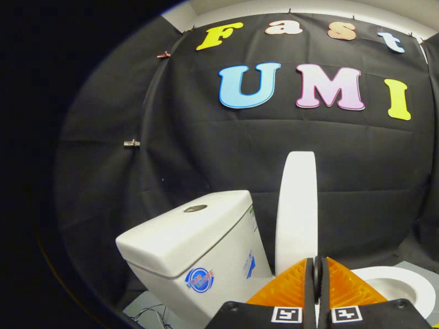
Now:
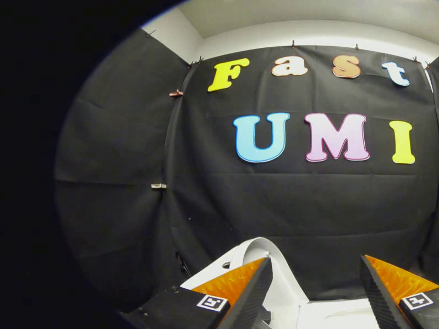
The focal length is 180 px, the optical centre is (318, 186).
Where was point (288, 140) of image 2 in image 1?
[277, 86]
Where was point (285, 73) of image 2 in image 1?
[279, 32]
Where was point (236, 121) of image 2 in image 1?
[222, 72]
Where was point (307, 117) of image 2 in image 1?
[299, 67]
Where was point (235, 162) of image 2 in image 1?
[217, 109]
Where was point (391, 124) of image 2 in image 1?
[386, 81]
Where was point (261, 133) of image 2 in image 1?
[248, 80]
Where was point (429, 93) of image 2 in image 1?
[423, 63]
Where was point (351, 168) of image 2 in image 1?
[345, 117]
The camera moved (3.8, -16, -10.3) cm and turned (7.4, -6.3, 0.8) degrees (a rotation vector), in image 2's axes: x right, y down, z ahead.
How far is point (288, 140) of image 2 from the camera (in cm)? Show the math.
Match in image 1: (277, 86)
Lens distortion: too large to triangulate
Estimated depth ≈ 88.8 cm
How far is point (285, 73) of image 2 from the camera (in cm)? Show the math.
Match in image 1: (279, 32)
Lens distortion: too large to triangulate
Estimated depth ≈ 93.3 cm
